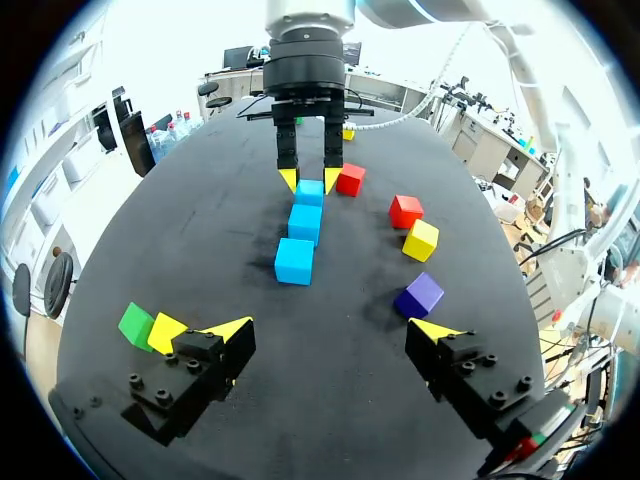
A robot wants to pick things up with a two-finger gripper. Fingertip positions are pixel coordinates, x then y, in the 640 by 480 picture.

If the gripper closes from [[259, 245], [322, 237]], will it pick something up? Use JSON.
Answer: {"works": false, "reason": "slips"}

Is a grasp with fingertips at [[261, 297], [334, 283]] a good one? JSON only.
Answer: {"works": false, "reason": "slips"}

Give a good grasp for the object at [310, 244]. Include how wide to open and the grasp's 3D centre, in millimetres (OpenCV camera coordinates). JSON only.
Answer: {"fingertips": [[267, 264], [323, 270]], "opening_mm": 53, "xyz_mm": [-32, 21, 194]}

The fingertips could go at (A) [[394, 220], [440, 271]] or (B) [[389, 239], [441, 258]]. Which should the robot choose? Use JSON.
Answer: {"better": "B", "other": "blocked"}

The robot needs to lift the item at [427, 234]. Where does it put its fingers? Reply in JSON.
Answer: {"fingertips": [[396, 235], [436, 254]]}

